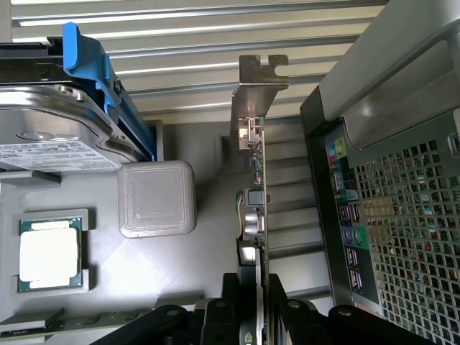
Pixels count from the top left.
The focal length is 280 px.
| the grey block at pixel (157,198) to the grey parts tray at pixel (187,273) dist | 151 millimetres |
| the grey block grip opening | 29 millimetres |
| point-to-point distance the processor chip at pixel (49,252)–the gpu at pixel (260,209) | 182 millimetres |
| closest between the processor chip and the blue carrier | the blue carrier |
